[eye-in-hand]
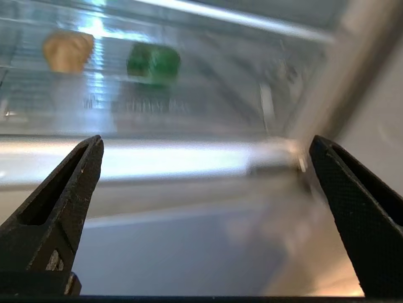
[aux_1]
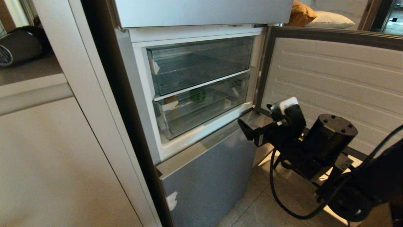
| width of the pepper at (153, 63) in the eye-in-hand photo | 6 centimetres |
